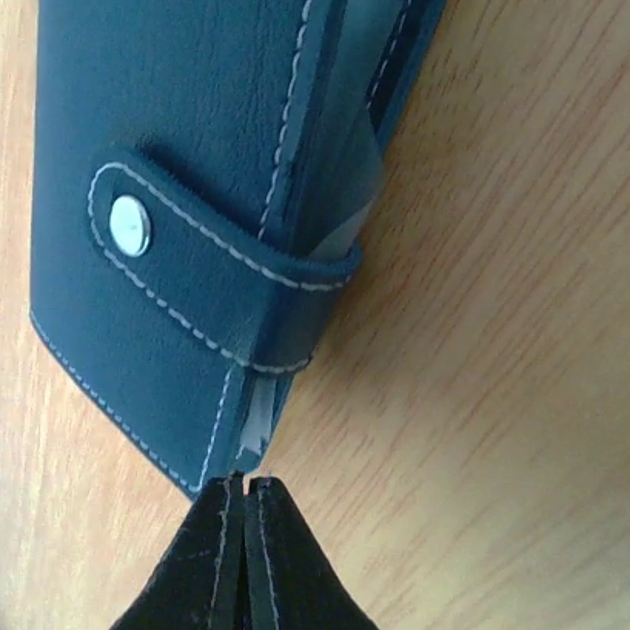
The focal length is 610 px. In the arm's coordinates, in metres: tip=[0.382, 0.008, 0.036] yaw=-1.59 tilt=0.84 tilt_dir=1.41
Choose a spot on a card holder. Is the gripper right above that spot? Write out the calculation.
Card holder: at (225, 74)
Where the gripper would land: (345, 449)
Offset right in the image ~ -0.005 m
Offset up in the image ~ 0.065 m
Image right, in the arm's axes = (cos(yaw), sin(yaw)) = (cos(-1.59), sin(-1.59)) = (-0.019, -1.000)
Image up, in the arm's axes = (-sin(yaw), cos(yaw)) = (1.000, -0.019)
Move = offset right * image right + offset up * image up = -0.005 * (-0.019, -1.000) + 0.065 * (1.000, -0.019) = (0.065, 0.004) m
New position = tip + move = (0.382, 0.008) + (0.065, 0.004) = (0.447, 0.012) m
Distance to move = sqrt(0.065**2 + 0.004**2) = 0.065 m
Lined up (within 0.02 m)? 0.065 >= 0.02, so no
